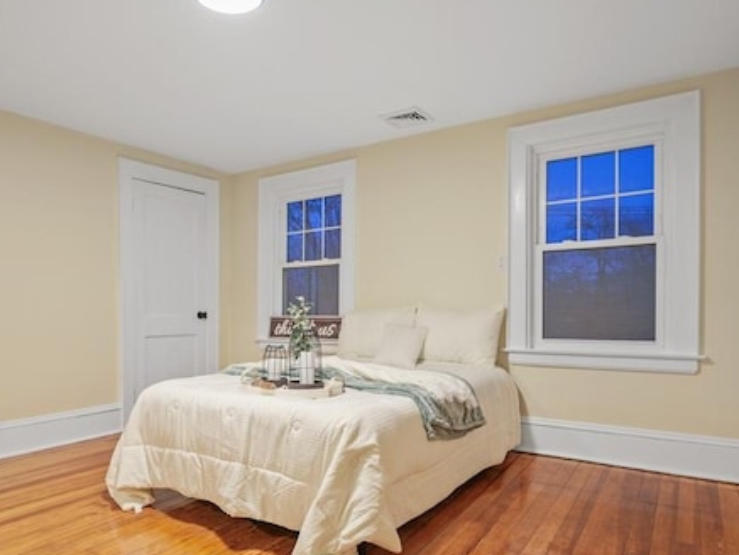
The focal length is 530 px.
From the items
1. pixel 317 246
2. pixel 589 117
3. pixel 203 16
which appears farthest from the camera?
pixel 317 246

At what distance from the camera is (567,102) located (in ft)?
12.3

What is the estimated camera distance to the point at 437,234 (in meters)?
4.20

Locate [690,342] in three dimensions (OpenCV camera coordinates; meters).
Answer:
(1.91, 0.39, 3.32)

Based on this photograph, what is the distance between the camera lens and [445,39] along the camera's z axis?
9.29 feet

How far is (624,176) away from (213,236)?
141 inches

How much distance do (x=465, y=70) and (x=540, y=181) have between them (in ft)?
3.67

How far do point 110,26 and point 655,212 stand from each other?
132 inches

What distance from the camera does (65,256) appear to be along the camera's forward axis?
3888 millimetres

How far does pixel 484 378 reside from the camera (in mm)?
3280

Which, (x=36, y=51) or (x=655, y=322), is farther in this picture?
(x=655, y=322)

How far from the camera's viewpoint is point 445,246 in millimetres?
4160

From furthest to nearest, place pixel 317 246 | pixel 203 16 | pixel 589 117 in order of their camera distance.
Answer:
pixel 317 246, pixel 589 117, pixel 203 16

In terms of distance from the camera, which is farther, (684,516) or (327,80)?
(327,80)

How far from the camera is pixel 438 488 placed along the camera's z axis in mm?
2546

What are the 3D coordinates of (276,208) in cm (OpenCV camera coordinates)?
(-93, -68, 516)

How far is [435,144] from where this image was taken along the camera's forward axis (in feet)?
13.9

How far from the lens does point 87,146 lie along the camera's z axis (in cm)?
408

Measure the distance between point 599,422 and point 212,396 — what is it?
2.52 m

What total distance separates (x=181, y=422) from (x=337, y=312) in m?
2.37

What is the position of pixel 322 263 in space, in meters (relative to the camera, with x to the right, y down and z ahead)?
(-0.45, -0.13, 4.86)

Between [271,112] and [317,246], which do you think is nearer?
[271,112]

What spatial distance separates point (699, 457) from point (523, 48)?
2.57 meters
